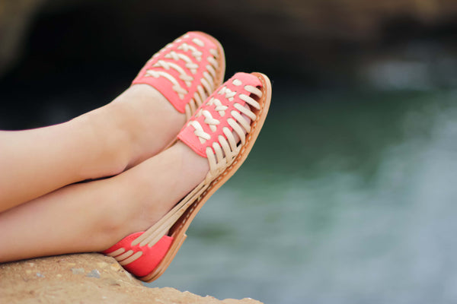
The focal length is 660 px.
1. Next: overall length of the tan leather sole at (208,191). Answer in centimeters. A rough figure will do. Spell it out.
twenty-three centimetres
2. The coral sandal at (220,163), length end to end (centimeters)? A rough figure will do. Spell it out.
twenty-three centimetres
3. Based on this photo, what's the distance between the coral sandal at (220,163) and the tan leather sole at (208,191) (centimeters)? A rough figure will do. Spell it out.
three centimetres
